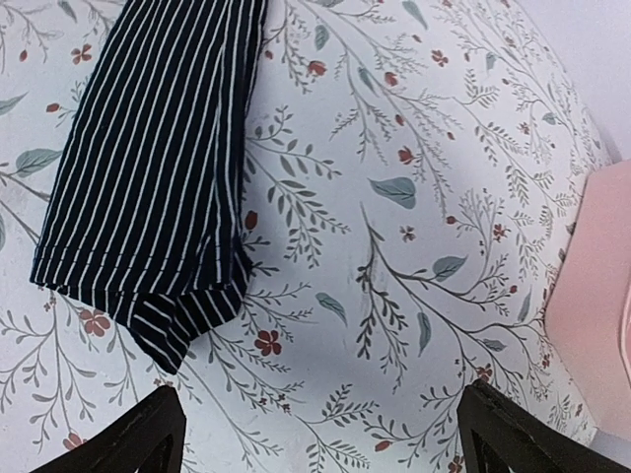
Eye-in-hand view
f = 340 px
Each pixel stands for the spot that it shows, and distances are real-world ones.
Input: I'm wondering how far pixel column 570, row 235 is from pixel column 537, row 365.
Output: 5.2 in.
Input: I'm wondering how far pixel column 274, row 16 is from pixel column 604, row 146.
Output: 17.8 in.
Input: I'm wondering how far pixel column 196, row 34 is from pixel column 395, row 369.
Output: 9.0 in.
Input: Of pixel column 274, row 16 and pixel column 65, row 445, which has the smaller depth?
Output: Pixel column 65, row 445.
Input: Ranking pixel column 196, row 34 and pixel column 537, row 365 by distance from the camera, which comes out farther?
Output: Pixel column 537, row 365.
